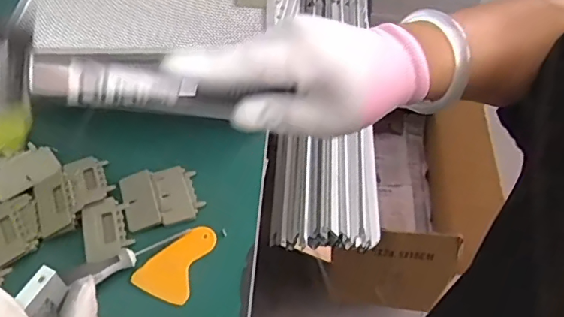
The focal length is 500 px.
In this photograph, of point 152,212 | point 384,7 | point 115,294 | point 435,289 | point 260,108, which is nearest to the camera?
point 260,108

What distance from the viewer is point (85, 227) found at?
0.618 metres

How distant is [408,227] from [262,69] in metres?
0.939

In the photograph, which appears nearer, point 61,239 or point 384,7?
point 61,239

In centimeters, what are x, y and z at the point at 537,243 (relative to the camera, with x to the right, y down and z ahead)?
(20.1, 6.7, 39.6)

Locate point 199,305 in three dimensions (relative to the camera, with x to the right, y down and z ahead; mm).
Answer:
(-94, 166, 571)

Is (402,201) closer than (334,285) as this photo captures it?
No

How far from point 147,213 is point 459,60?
42.6 centimetres

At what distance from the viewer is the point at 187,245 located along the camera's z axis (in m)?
0.603

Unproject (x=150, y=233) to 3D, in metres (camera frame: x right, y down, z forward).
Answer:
(-0.161, 0.093, 0.618)

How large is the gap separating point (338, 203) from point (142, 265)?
1.025 feet

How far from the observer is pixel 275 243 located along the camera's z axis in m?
0.825

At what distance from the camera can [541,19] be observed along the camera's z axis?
39.0 centimetres

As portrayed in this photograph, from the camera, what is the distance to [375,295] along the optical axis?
1054mm

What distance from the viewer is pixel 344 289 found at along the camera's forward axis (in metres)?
1.058

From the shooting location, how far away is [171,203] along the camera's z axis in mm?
642

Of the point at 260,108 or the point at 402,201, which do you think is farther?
the point at 402,201

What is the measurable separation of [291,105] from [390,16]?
1.414m

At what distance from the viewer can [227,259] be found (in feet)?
2.000

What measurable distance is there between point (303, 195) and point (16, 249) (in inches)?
15.54

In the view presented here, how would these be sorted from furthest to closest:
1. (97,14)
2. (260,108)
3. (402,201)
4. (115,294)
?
(402,201) → (97,14) → (115,294) → (260,108)

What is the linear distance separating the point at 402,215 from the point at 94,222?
74.6 centimetres

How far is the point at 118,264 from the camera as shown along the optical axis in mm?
579
